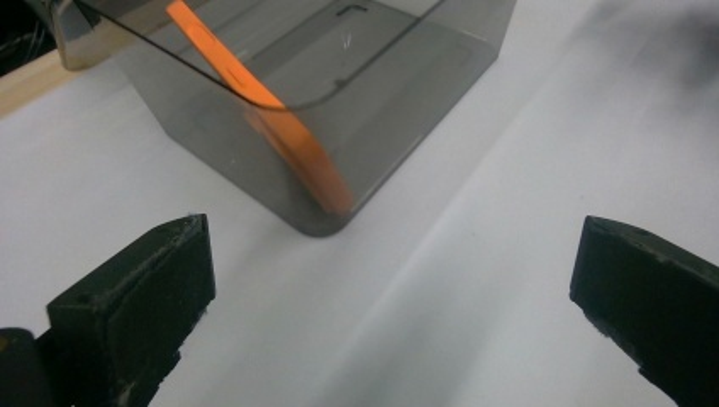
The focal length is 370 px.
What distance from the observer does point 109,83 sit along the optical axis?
295mm

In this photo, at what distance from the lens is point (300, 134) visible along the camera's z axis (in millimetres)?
144

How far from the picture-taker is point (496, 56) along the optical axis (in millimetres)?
292

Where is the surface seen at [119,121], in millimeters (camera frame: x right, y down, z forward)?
(-179, -61, 272)

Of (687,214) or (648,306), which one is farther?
(687,214)

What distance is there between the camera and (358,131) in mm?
169

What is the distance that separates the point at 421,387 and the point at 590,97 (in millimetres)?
237

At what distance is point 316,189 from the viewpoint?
0.587ft

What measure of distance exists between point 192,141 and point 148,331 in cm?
18.9

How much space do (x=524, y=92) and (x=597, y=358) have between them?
186 mm

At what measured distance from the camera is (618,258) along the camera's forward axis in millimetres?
76

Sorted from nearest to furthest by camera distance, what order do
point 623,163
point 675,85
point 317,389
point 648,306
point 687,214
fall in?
point 648,306
point 317,389
point 687,214
point 623,163
point 675,85

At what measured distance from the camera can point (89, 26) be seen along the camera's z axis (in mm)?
192

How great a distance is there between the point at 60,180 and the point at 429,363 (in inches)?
10.27

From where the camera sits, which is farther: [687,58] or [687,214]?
[687,58]

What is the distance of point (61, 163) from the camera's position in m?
0.252

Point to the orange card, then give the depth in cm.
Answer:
[280,128], 14.0 cm

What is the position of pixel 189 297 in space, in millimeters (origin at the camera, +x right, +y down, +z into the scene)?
(-35, 19, 75)
